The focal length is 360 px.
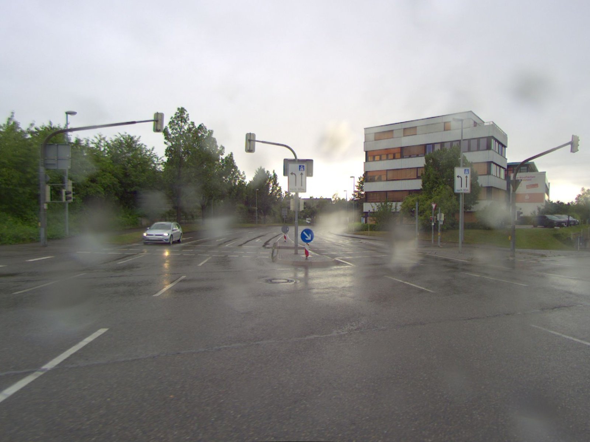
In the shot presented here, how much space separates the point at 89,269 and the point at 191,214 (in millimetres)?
45121

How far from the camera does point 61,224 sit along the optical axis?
82.7ft

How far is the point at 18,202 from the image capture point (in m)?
24.0

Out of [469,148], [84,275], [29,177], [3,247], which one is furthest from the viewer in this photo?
[469,148]

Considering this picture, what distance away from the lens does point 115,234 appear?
84.3 feet

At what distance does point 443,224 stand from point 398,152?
17.8m

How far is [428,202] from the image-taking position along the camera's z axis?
126 feet

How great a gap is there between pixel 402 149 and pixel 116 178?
3957 cm

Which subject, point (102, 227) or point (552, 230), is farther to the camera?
point (552, 230)

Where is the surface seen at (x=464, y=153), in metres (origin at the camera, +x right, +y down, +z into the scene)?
(23.16, -8.86, 49.51)

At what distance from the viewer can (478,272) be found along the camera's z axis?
12410 millimetres

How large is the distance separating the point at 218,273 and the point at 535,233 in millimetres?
40779

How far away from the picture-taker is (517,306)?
707cm

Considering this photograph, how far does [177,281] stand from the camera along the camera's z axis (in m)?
9.38

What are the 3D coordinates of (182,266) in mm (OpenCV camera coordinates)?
(-3754, 1480, 12170)

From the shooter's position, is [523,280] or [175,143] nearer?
[523,280]

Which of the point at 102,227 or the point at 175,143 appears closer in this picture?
the point at 102,227

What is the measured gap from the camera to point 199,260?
14070 millimetres

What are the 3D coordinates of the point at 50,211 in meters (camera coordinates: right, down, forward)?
(-18.04, -0.67, 26.94)

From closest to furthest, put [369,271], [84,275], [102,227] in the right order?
1. [84,275]
2. [369,271]
3. [102,227]

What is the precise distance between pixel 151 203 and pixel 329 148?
29.7m

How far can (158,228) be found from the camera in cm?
2353

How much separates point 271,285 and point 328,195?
6391 mm
